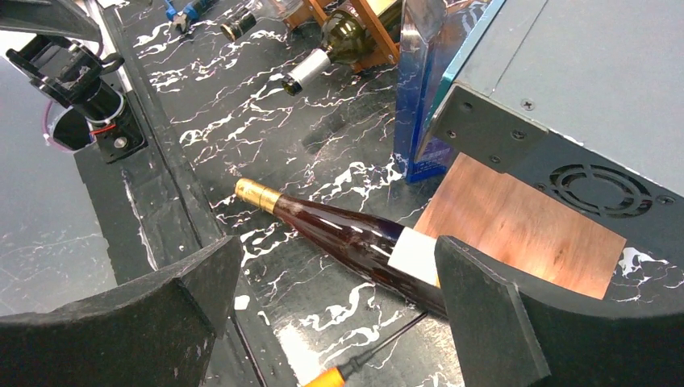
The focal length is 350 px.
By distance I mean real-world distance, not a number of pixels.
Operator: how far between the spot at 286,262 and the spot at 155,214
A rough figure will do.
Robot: roughly 21 cm
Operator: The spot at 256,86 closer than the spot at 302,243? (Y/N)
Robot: N
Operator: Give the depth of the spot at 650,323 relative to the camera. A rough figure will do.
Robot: roughly 5 cm
